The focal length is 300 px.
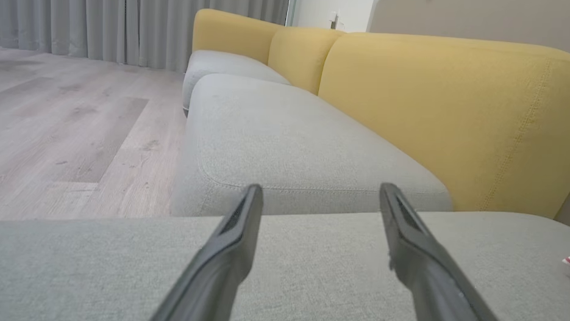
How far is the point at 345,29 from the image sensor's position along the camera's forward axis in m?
1.975

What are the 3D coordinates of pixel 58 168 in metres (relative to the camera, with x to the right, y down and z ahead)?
(-0.764, 0.027, 1.072)

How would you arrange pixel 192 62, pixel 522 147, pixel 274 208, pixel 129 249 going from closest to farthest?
pixel 129 249 → pixel 274 208 → pixel 522 147 → pixel 192 62

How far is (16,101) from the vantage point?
160.0 cm

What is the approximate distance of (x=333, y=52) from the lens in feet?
4.710

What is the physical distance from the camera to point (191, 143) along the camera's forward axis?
0.671m

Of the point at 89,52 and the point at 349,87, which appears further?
the point at 89,52

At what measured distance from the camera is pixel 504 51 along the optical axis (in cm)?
62.4

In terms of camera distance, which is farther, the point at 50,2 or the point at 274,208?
the point at 50,2

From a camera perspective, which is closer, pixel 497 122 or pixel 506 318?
pixel 506 318

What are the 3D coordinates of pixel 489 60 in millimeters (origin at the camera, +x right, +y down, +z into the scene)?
(471, -234, 639)

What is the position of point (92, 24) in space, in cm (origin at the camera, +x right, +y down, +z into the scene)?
(-179.5, -127.9, 297.0)

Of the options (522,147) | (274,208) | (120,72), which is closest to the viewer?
(274,208)

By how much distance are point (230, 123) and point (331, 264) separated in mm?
494

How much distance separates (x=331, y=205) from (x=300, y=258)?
0.256 metres

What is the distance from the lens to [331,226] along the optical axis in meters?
0.341

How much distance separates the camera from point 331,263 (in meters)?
0.262

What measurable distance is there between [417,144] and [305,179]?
1.458 ft

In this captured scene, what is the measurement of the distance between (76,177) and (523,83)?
50.56 inches

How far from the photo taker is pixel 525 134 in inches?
21.71

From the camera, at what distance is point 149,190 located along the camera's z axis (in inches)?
40.70

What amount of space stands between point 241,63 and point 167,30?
1615 millimetres

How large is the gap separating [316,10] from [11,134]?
217.0 cm
